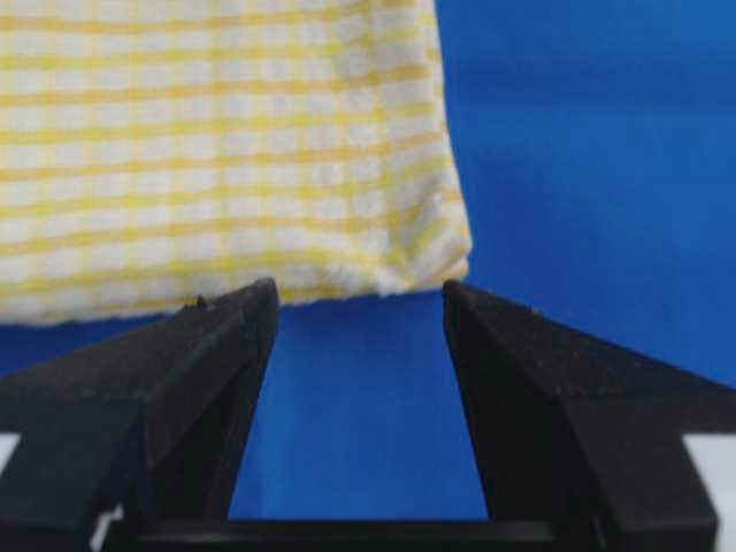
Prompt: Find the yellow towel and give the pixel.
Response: (220, 151)

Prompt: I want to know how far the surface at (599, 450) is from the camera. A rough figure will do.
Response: 9 cm

